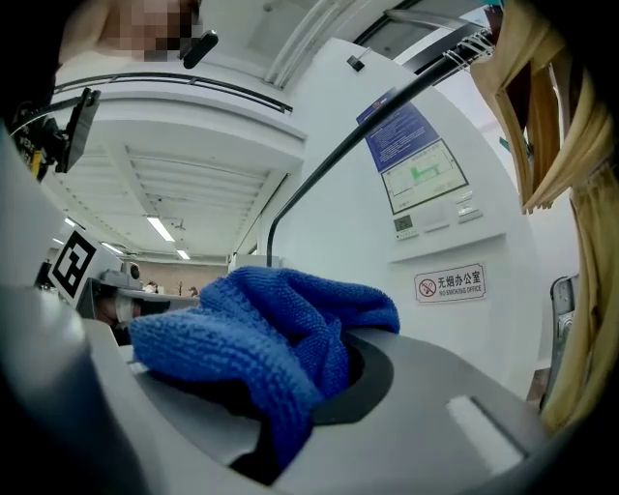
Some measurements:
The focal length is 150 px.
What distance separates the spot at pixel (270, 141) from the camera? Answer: 1079 millimeters, roughly.
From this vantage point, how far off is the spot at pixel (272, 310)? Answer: I'd say 70 millimeters.
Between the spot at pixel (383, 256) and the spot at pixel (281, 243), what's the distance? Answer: They're about 1062 millimeters apart.
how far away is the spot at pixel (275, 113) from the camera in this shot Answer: 1068 millimeters.
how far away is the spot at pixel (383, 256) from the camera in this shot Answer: Around 594 millimeters.
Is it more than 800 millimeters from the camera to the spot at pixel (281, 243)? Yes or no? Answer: Yes.
